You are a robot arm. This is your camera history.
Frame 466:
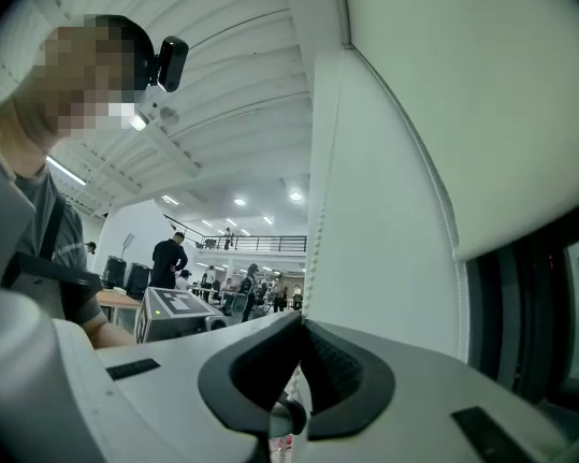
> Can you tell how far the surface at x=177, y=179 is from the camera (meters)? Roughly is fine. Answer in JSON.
{"estimate_m": 2.2}
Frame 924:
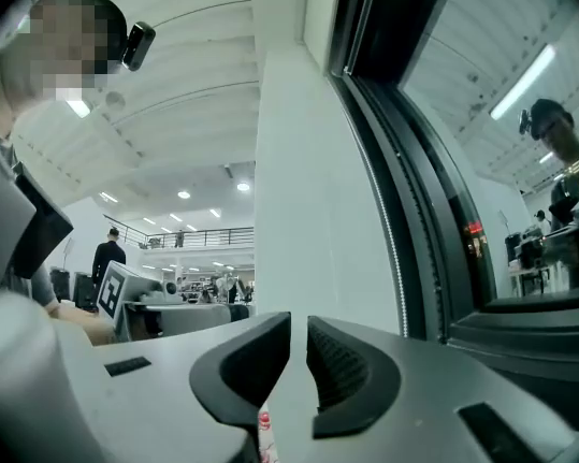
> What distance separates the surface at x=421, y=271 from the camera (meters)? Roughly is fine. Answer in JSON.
{"estimate_m": 0.2}
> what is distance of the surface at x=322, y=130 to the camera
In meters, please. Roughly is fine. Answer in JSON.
{"estimate_m": 0.4}
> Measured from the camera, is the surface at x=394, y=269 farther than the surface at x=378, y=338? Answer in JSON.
{"estimate": true}
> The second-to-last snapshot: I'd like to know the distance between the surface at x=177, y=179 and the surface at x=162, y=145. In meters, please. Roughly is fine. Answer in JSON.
{"estimate_m": 0.7}
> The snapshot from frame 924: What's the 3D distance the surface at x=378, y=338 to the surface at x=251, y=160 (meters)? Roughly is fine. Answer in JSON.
{"estimate_m": 1.9}
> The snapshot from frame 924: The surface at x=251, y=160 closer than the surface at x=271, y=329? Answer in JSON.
{"estimate": false}
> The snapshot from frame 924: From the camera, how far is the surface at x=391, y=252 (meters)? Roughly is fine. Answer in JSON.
{"estimate_m": 0.3}
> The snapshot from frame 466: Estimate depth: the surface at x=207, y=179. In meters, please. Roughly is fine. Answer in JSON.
{"estimate_m": 2.1}
